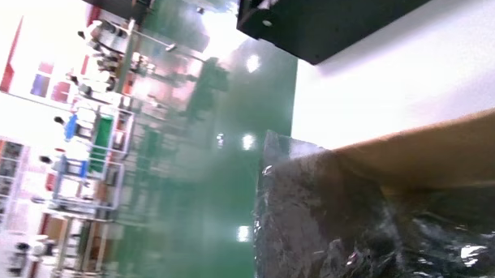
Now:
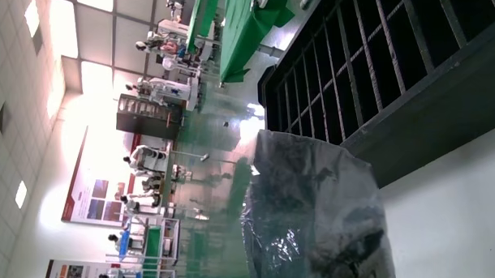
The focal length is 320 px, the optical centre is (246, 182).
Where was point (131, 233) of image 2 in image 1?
[80, 119]
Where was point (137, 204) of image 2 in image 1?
[89, 89]
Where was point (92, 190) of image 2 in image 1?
[38, 64]
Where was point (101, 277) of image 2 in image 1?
[42, 159]
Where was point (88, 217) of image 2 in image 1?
[31, 93]
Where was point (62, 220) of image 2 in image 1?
[0, 90]
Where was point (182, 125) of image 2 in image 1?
[151, 7]
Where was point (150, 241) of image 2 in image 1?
[100, 130]
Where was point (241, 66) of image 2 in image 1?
out of view
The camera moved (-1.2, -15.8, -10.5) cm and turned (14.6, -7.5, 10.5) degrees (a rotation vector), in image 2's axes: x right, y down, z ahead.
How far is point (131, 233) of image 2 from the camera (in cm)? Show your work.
In image 1: (80, 119)
Lens distortion: small
Corrected for the turn = (80, 119) rotated by (-14.6, 7.5, -10.5) degrees = (130, 228)
Disparity in y = 228 - 233 = -5 px, too small to triangulate
Depth by eye ≈ 653.0 cm
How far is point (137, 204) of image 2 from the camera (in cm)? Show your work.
In image 1: (89, 89)
Lens distortion: small
Corrected for the turn = (89, 89) rotated by (-14.6, 7.5, -10.5) degrees = (136, 199)
Disparity in y = 199 - 204 = -5 px, too small to triangulate
Depth by eye ≈ 691.6 cm
